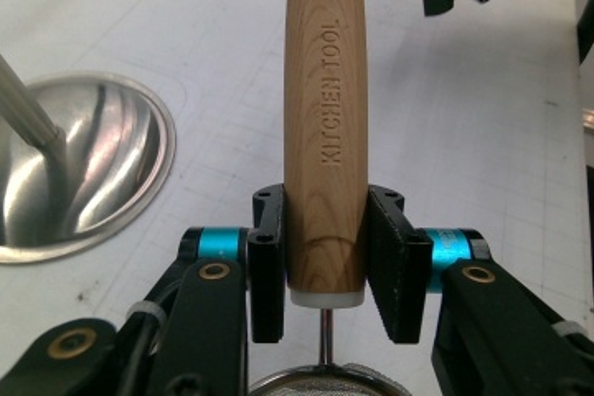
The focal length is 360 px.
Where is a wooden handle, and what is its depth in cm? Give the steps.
Position in the image: (325, 144)
Edges: (284, 154), (367, 154)
Apparent span = 367 − 284 = 83 px
True span ≈ 2.0 cm
Depth = focal length × true span / apparent span = 360 × 2.0 / 83 = 8.7 cm
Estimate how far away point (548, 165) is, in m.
0.25
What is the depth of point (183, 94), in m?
0.26
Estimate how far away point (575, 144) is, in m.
0.26
